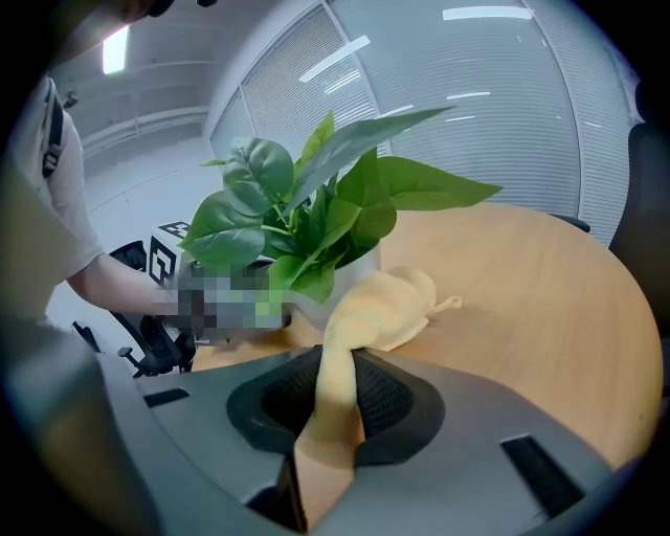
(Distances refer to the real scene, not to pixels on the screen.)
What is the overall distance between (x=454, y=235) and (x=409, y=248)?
0.397 feet

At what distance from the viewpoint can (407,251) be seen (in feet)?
1.049

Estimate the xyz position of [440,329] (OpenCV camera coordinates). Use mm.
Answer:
(109, 66, 144)

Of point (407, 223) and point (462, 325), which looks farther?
point (407, 223)

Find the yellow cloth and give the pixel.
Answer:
(382, 309)

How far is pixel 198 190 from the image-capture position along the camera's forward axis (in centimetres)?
166.9

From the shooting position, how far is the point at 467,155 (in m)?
0.564

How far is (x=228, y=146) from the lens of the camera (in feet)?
4.663

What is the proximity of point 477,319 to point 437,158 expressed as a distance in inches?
35.79

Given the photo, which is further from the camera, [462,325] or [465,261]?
[465,261]

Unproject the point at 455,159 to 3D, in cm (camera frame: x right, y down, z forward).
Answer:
(61.6, -55.7, 60.9)

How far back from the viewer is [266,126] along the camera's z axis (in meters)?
1.053

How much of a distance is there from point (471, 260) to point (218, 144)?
2.773 metres

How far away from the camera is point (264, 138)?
3.732ft

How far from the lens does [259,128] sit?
1.101m

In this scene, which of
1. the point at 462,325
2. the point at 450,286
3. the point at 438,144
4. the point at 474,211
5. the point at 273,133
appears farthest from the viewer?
the point at 273,133

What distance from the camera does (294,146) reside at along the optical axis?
104.5 centimetres

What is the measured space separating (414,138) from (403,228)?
0.651 m
